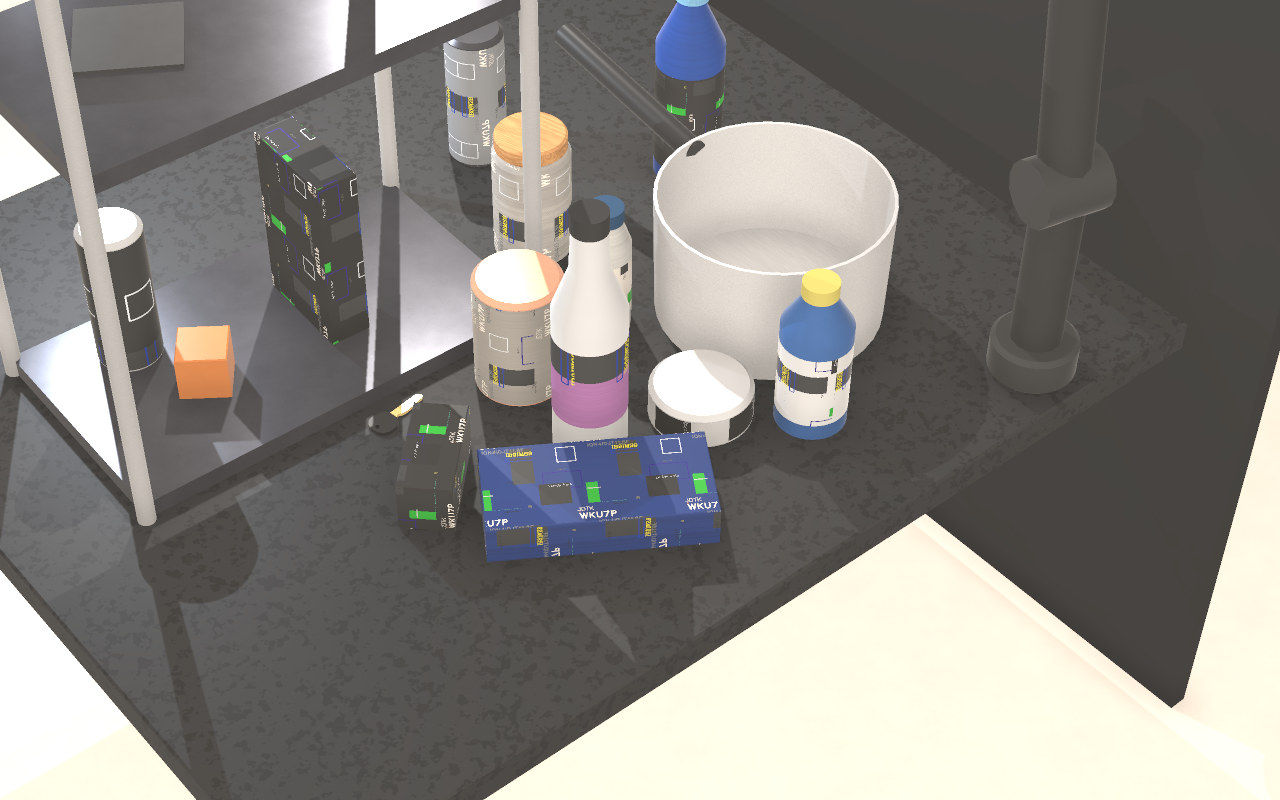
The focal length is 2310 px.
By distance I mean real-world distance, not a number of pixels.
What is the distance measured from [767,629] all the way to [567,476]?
2.552ft

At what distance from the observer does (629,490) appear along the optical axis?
1.747 meters

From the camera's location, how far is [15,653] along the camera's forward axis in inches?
96.39

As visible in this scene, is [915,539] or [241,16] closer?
[241,16]

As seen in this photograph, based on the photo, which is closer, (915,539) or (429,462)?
(429,462)

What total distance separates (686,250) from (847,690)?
2.465 feet

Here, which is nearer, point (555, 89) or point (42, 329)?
point (42, 329)

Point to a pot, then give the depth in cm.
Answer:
[755,223], 202.2 cm

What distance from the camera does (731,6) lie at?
247.3 cm

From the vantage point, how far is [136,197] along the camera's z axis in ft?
6.729

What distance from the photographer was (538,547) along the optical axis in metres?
1.735

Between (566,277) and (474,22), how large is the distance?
19.9cm

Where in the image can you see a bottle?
(589, 335)

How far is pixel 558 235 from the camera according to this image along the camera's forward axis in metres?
1.967

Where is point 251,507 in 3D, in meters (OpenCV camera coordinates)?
(-0.299, 0.083, 1.778)

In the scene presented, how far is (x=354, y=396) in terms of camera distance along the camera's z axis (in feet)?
6.060

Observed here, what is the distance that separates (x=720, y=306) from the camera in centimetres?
184.7

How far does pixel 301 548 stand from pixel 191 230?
399mm

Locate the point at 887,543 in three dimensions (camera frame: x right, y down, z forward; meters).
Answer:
(0.276, 0.160, 2.581)
